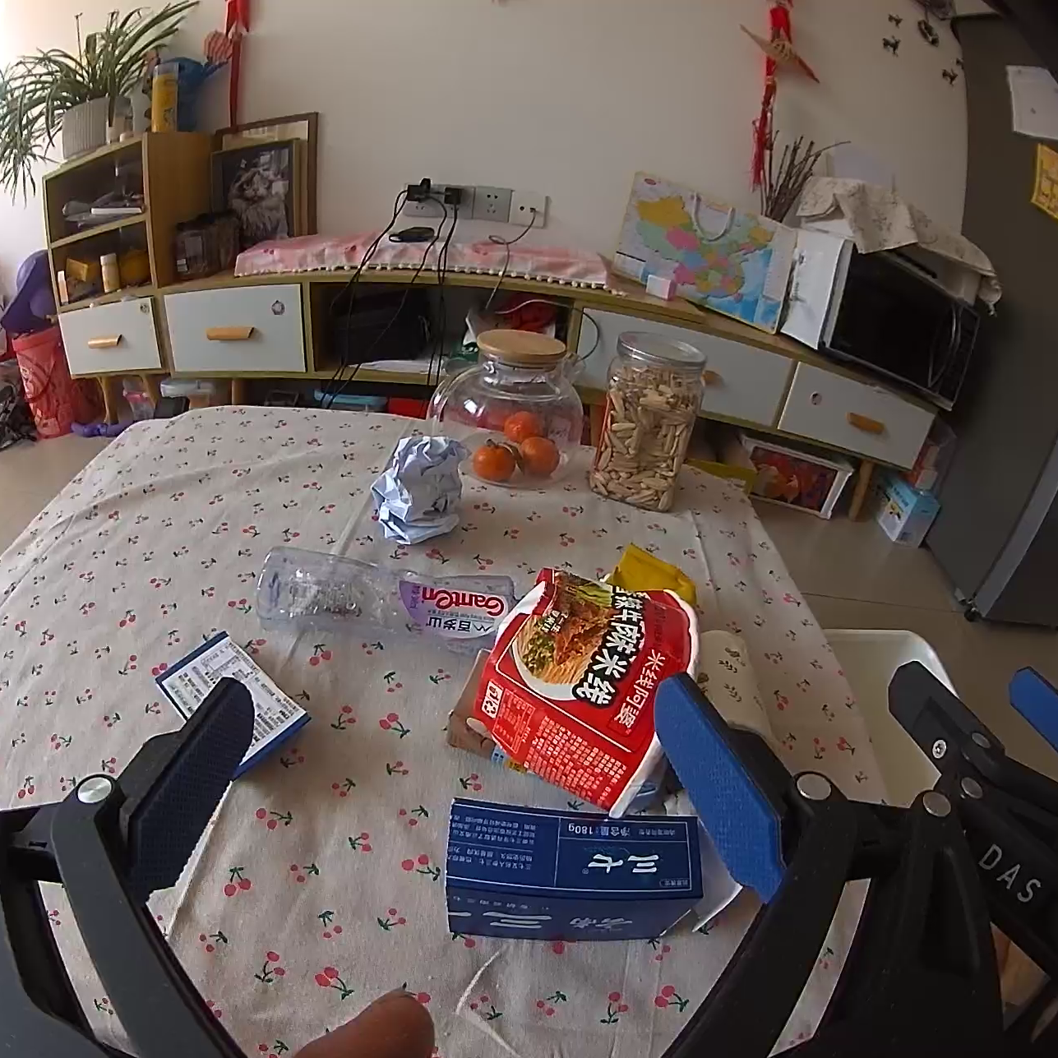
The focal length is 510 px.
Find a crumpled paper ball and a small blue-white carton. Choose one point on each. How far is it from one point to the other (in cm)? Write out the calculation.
Crumpled paper ball: at (420, 489), depth ~ 37.9 cm
Small blue-white carton: at (203, 671), depth ~ 26.9 cm
Gap in the image plane ~ 17.0 cm
Depth gap = 37.9 - 26.9 = 11.0 cm
Distance = sqrt(gap in the image plane**2 + depth gap**2) = sqrt(17.0**2 + 11.0**2) = 20.2 cm
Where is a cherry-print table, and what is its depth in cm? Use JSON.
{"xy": [136, 526], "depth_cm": 39.9}
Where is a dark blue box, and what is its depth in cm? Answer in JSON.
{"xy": [572, 875], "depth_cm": 16.4}
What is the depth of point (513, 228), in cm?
103.2
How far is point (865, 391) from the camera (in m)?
0.83
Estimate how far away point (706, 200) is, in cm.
87.2
